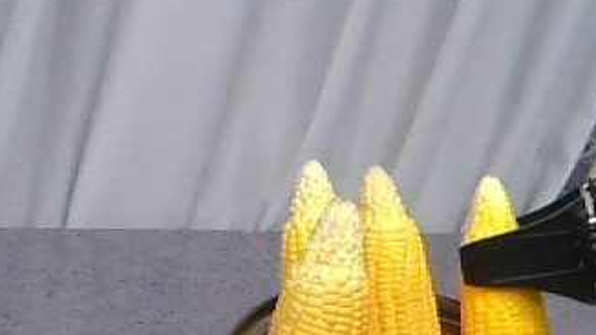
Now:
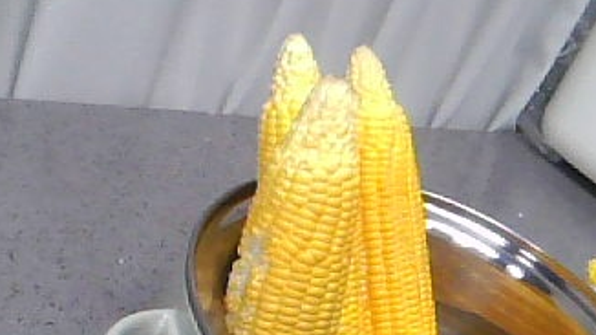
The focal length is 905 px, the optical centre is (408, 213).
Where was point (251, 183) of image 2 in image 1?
[274, 298]
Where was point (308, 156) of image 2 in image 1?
[320, 271]
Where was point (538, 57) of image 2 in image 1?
[560, 160]
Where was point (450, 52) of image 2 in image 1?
[474, 160]
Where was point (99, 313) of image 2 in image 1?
out of view
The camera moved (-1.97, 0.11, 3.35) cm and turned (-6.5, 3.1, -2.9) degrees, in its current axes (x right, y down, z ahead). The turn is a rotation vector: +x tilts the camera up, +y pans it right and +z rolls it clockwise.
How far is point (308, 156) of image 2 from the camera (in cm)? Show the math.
Match in image 1: (320, 271)
Lens distortion: small
Without the rotation = (320, 271) rotated by (6.5, -3.1, 2.9) degrees = (270, 162)
Disparity in x = 270 - 308 = -38 px
Pixels from centre = 270 - 408 = -138 px
Depth = (focal length · move right - pixels from centre · move ahead) / disparity = (905 · (-1.97) - (-138) · 3.35) / (-38) = (-1782.85 - (-462.3)) / (-38) = -1320.55 / (-38) = 34.8 cm
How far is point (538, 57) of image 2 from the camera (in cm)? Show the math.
Match in image 1: (560, 160)
Lens distortion: small
Without the rotation = (560, 160) rotated by (6.5, -3.1, 2.9) degrees = (517, 63)
Disparity in x = 517 - 538 = -21 px
Pixels from centre = 517 - 408 = 109 px
Depth = (focal length · move right - pixels from centre · move ahead) / disparity = (905 · (-1.97) - 109 · 3.35) / (-21) = (-1782.85 - 365.15) / (-21) = -2148 / (-21) = 102.3 cm
